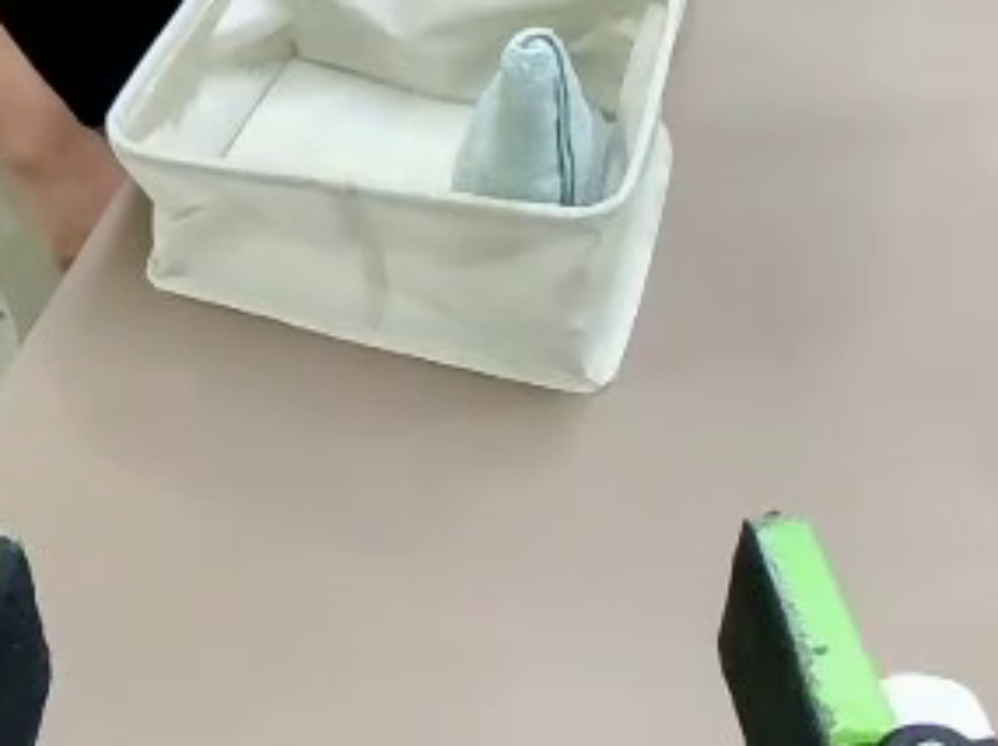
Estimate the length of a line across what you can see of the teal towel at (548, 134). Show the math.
Physical size ≈ 6.8 cm
Edges: (526, 201), (571, 69)
Apparent size = sqrt((571 - 526)^2 + (201 - 69)^2) = 139 px
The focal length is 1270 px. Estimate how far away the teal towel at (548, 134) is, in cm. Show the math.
Depth = focal length * physical size / apparent size = 1270 * 6.8 / 139 = 62.1 cm
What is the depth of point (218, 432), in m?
0.672
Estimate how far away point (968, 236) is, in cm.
73.5
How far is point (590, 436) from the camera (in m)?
0.660
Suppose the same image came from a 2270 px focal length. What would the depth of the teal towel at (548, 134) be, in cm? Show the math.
Depth = focal length * physical size / apparent size = 2270 * 6.8 / 139 = 111.1 cm
